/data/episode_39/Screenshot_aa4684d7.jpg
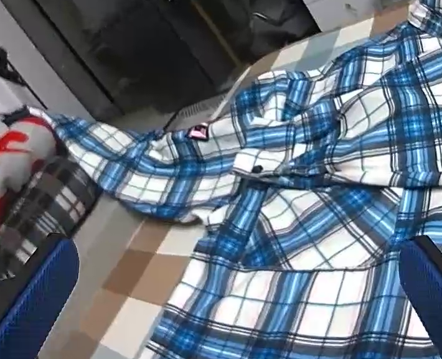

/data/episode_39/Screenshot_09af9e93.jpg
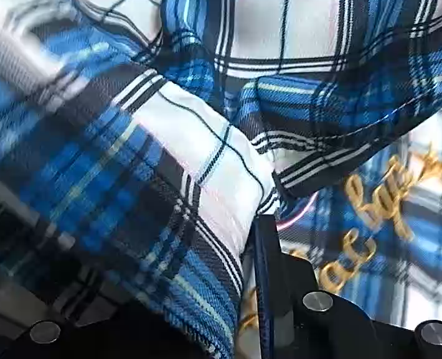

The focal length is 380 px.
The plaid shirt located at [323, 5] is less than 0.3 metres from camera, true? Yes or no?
yes
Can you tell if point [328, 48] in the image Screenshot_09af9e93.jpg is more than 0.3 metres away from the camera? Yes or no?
no
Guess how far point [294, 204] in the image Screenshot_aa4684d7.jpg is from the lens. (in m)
Roughly 0.359 metres.
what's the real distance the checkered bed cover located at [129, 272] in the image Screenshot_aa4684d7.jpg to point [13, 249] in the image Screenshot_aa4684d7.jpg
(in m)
It's about 0.149 metres.
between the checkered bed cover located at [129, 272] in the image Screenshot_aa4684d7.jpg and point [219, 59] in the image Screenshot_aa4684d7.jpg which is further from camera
The farther one is point [219, 59] in the image Screenshot_aa4684d7.jpg.
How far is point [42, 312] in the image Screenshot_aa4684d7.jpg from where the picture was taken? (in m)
0.094 metres, roughly.
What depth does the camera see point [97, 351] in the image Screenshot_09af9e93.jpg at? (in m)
The camera is 0.071 metres from point [97, 351] in the image Screenshot_09af9e93.jpg.
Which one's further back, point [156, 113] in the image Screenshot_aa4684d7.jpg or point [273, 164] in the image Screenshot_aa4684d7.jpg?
Point [156, 113] in the image Screenshot_aa4684d7.jpg lies farther out.
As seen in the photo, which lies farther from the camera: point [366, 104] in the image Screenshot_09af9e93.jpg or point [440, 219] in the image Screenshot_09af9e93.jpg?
It would be point [440, 219] in the image Screenshot_09af9e93.jpg.
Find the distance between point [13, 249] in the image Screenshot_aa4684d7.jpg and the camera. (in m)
0.420 metres, roughly.
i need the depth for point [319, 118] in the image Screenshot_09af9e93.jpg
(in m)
Maybe 0.135 metres.
